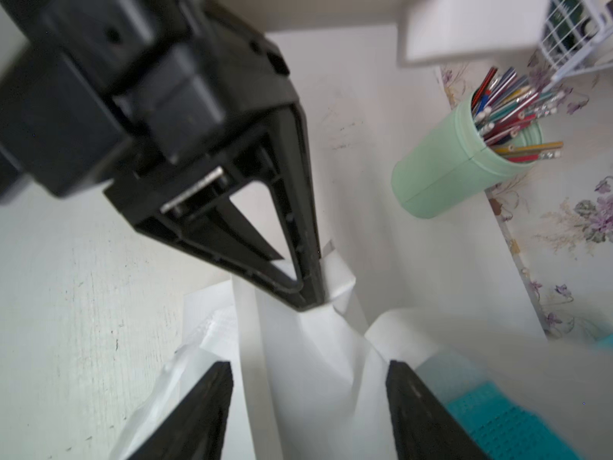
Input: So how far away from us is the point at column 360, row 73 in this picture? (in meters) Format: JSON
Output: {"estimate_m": 0.470}
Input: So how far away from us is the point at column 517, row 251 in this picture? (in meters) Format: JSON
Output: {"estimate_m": 0.471}
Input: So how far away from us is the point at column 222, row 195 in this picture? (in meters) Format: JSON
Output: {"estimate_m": 0.082}
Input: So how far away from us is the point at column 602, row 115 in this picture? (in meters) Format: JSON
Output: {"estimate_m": 0.355}
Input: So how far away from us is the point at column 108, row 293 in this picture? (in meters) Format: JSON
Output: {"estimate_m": 0.286}
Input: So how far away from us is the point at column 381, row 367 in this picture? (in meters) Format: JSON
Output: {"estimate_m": 0.115}
